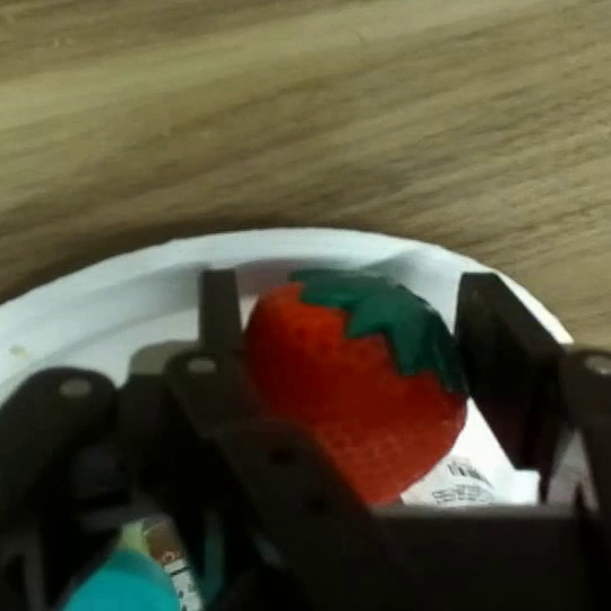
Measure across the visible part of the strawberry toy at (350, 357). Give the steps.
Actual size ~ 4.6 cm
Edge pixels: (276, 285), (449, 454)
Size in pixels = sqrt((449 - 276)**2 + (454 - 285)**2) = 242 px
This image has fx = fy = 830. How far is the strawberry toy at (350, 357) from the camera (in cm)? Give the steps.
Distance from the camera = focal length * actual size / size in pixels = 830 * 4.6 / 242 = 15.8 cm
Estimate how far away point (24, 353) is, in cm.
18.1
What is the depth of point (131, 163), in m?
0.181
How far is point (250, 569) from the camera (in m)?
0.089
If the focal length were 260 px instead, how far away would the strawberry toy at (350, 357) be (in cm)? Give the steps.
Distance from the camera = focal length * actual size / size in pixels = 260 * 4.6 / 242 = 4.9 cm
